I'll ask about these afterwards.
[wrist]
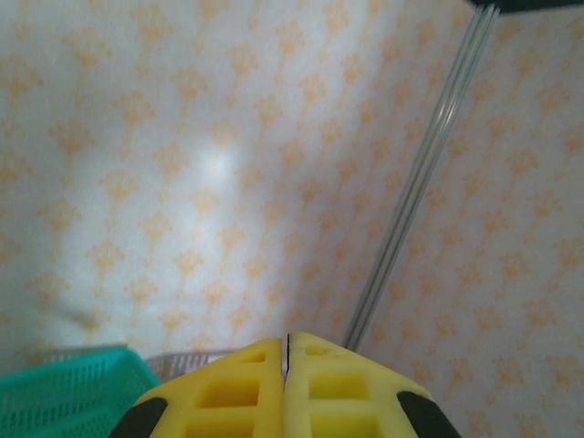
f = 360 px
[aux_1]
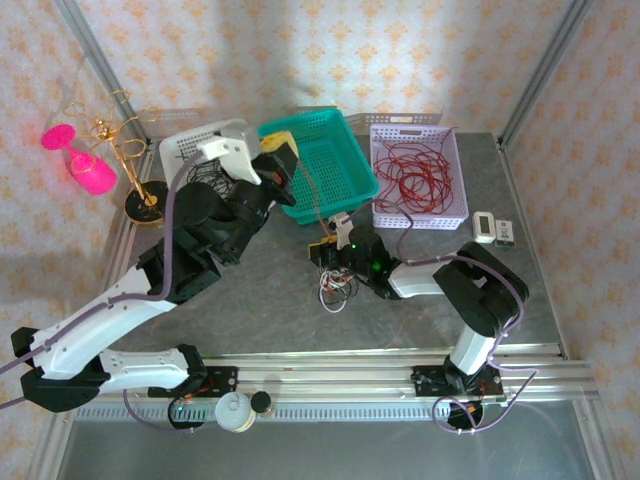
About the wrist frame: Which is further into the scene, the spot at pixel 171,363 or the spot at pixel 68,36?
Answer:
The spot at pixel 171,363.
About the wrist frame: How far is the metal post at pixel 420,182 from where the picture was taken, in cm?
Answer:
~84.3 cm.
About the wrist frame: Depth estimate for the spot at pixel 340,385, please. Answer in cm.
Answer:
~7.2 cm.
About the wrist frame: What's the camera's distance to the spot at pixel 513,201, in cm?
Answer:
~68.6 cm.
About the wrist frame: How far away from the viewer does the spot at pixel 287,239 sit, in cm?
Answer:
~76.2 cm.
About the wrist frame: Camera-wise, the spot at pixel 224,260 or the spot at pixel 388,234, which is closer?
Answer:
The spot at pixel 224,260.
